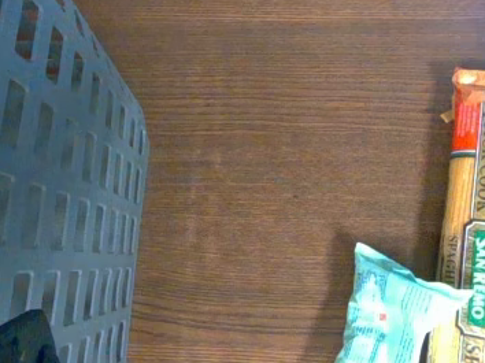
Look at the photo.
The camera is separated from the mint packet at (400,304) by 30.9 centimetres.
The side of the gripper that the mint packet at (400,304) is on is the right.
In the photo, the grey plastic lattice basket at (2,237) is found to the left of the gripper.
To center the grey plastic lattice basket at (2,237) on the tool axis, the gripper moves 10.2 centimetres left and 2.2 centimetres down.
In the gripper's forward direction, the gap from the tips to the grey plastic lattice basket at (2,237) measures 6.7 centimetres.
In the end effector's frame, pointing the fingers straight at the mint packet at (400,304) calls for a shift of 8.7 centimetres right and 14.5 centimetres down.
